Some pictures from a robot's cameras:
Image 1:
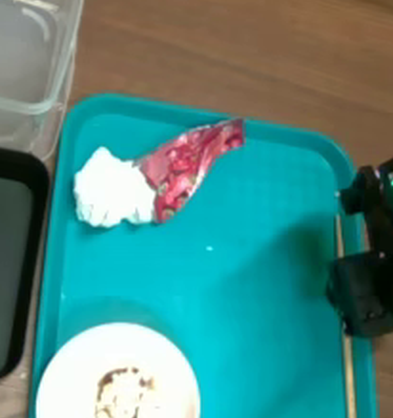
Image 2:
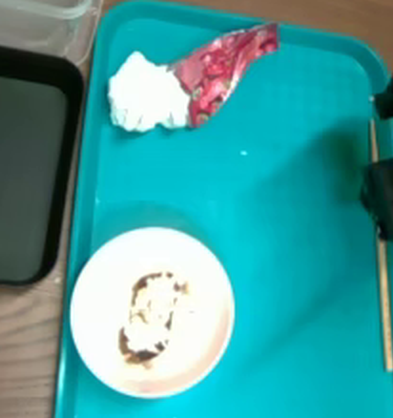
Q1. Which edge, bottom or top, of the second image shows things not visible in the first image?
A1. bottom

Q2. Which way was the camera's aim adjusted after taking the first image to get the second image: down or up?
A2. down

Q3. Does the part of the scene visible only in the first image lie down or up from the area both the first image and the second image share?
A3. up

